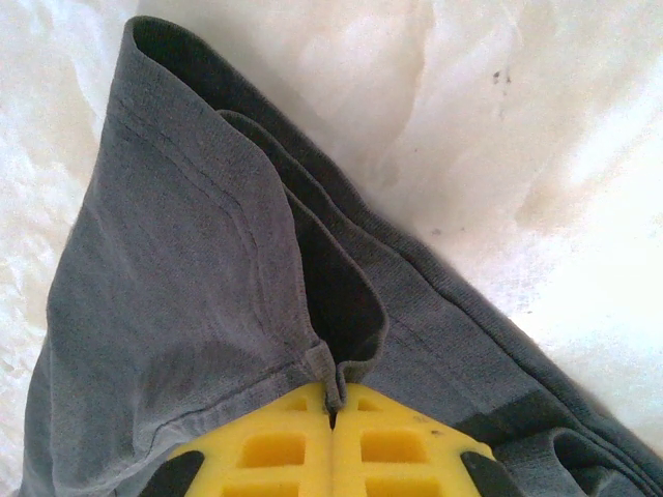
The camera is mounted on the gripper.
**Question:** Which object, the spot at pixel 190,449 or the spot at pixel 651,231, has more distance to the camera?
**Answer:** The spot at pixel 651,231

